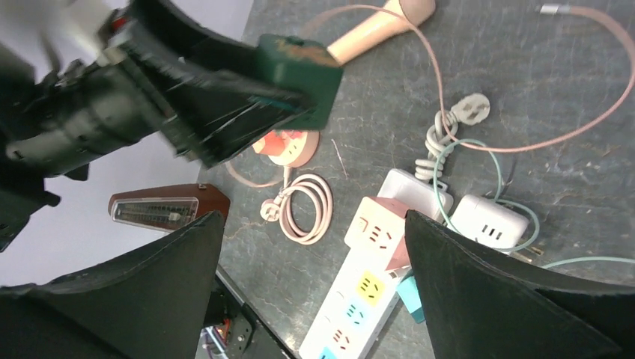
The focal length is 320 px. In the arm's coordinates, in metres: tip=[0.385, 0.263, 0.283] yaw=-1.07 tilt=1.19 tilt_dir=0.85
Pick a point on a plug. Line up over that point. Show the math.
Plug: at (488, 224)
Spot straight below the gripper: (476, 228)
Error right in the picture ≈ 0.027 m
Error up in the picture ≈ 0.003 m
Picture right, in the arm's axes = (cos(yaw), sin(yaw)) = (cos(-1.07), sin(-1.07)) = (0.480, -0.877)
Picture up, in the arm's axes = (-sin(yaw), cos(yaw)) = (0.877, 0.480)
Move = error right × picture right + error up × picture up = 0.027 × (0.480, -0.877) + 0.003 × (0.877, 0.480) = (0.016, -0.022) m
Goal = tip + move = (0.385, 0.263) + (0.016, -0.022) = (0.401, 0.241) m
Length of the move = √(0.016² + (-0.022)²) = 0.027 m
Already lined up (within 0.02 m)? 0.027 ≥ 0.02, so no
